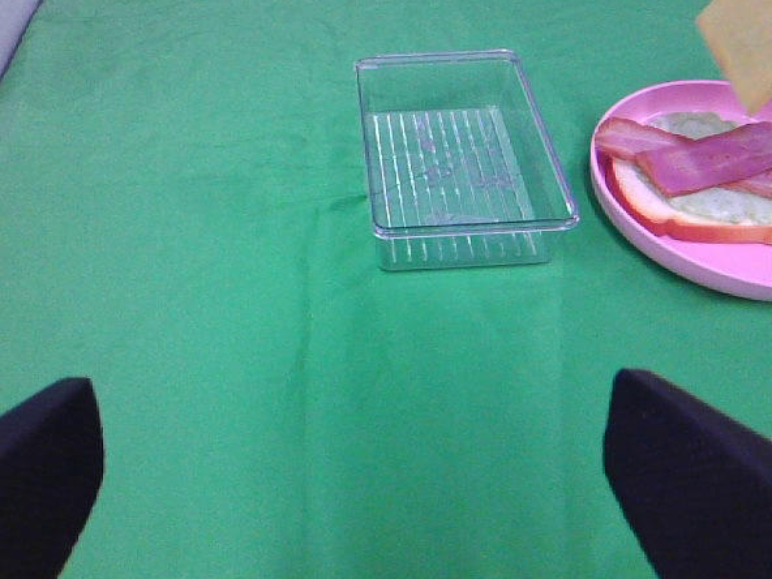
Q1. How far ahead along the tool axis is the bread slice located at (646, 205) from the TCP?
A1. 33.1 centimeters along the approach axis.

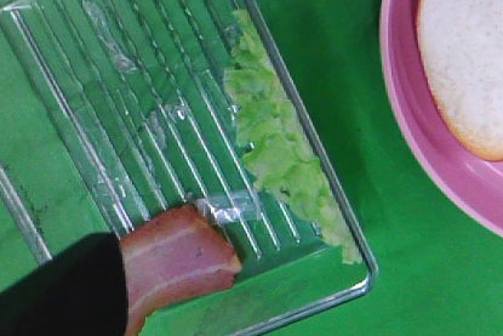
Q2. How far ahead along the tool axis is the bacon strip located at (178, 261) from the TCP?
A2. 15.9 centimeters along the approach axis.

